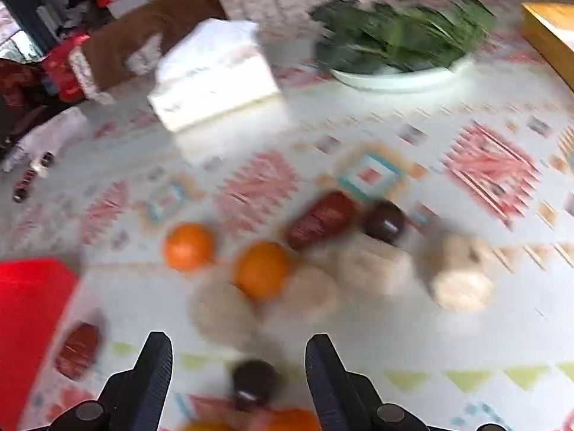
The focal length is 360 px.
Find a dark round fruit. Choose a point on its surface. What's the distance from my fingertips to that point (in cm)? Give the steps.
Where the fingertips would meet: pixel (239, 347), depth ≈ 12.9 cm
Dark round fruit: pixel (256, 380), depth ≈ 16.7 cm
Ahead = object depth − fingertip depth = 16.7 − 12.9 = 3.8 cm
Right of the fingertips ≈ 0.9 cm
Down from the fingertips ≈ 2.7 cm
Straight-line distance = √(ahead² + right² + down²) = √(3.8² + 0.9² + 2.7²) = 4.7 cm
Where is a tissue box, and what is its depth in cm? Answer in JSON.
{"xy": [236, 77], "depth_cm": 36.8}
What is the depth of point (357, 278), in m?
0.180
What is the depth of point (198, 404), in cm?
19.4
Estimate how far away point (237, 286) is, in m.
0.205
